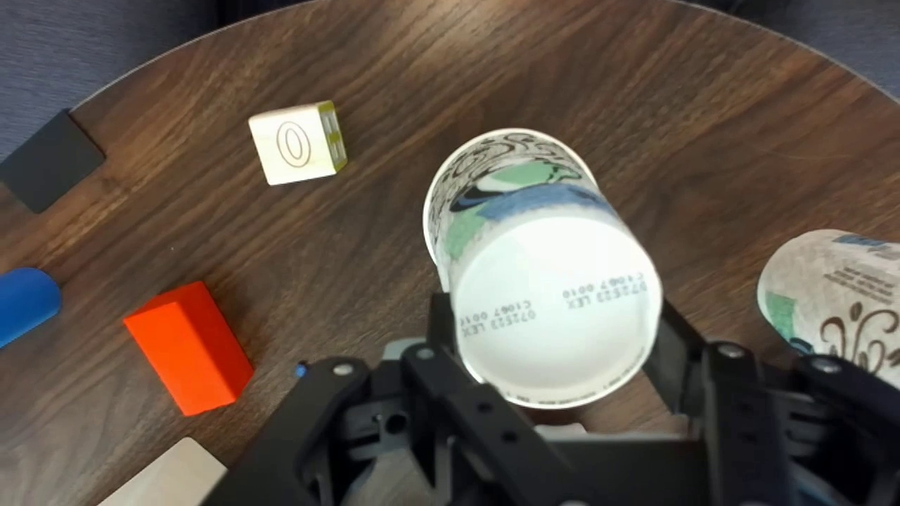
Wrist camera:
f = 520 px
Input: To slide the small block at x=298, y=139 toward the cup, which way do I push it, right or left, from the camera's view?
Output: right
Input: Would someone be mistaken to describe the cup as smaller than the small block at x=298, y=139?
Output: yes
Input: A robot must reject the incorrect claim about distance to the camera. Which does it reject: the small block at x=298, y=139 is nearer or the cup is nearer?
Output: the small block is nearer
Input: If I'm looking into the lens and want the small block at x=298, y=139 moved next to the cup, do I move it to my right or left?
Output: left
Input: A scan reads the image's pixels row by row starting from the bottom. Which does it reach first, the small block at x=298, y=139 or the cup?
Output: the cup
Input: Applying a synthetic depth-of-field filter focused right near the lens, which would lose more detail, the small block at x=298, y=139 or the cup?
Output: the small block
